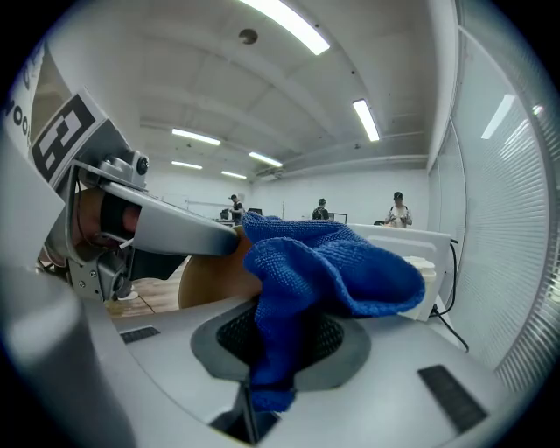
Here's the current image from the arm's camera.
Operator: How do the point at (263, 189) and the point at (399, 234) compare, which is closer to the camera?
Robot: The point at (399, 234).
Operator: Compare the depth of the point at (190, 158) and the point at (374, 208); which is closer to the camera?
Robot: The point at (374, 208).
Operator: What's the distance to the point at (220, 164) from the camera position?
Robot: 534 cm.
Operator: Report the depth value at the point at (395, 150).
Robot: 244 cm.
Operator: what's the real distance the point at (220, 164) to the point at (190, 158)
Robot: 137 cm.
Operator: Taking depth into account, what's the distance between the point at (399, 234) and the point at (353, 293)?
Robot: 33 cm.
